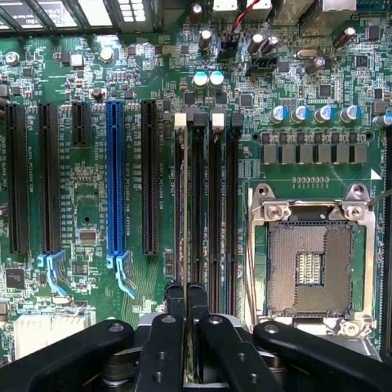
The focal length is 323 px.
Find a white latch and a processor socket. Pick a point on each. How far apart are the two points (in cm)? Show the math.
White latch: pixel (180, 120), depth ≈ 17.5 cm
Processor socket: pixel (311, 265), depth ≈ 19.3 cm
Difference across the image ≈ 11.5 cm
Depth difference = 19.3 − 17.5 = 1.8 cm
Straight-line distance = √(difference across the image² + depth difference²) = √(11.5² + 1.8²) = 11.6 cm
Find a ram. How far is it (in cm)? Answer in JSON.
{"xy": [182, 205], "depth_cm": 19.4}
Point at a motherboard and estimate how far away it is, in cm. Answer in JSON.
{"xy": [82, 205], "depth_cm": 19.9}
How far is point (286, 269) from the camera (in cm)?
19.3
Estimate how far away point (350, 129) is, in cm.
18.9
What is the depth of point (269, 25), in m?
0.187
